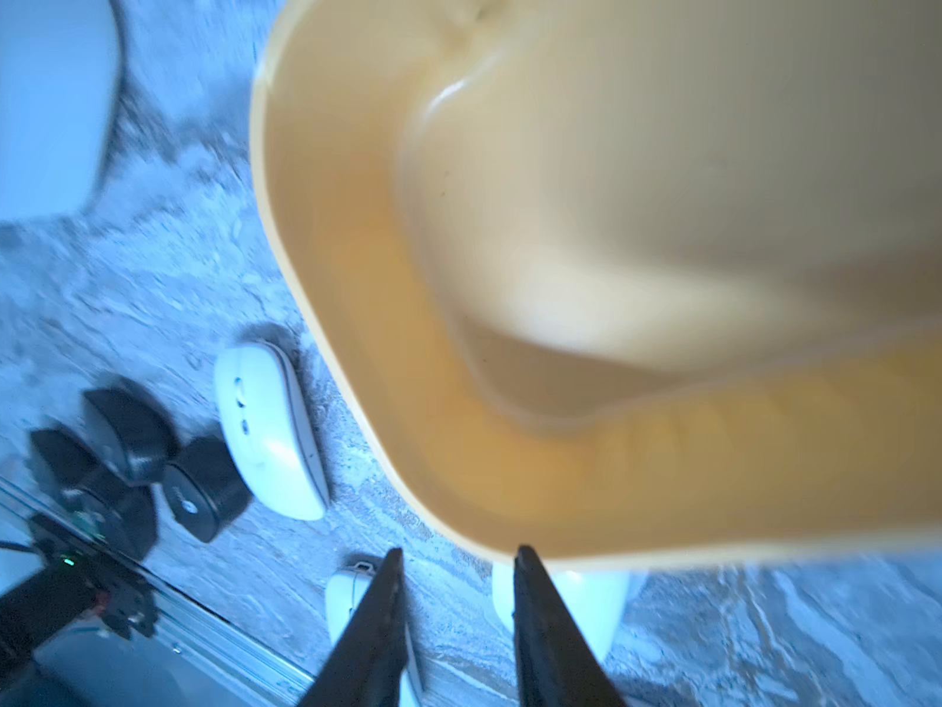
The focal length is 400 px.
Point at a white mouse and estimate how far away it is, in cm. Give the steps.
Position in the image: (268, 433)
Endpoints: (242, 344), (292, 517)
Span in pixels = √((292 - 242)² + (517 - 344)²) = 180 px
Actual span ≈ 10.2 cm
Depth = focal length · actual span / span in pixels = 400 · 10.2 / 180 = 22.7 cm
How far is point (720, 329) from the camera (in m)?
0.141
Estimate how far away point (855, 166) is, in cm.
11.7
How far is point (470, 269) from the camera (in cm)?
16.4
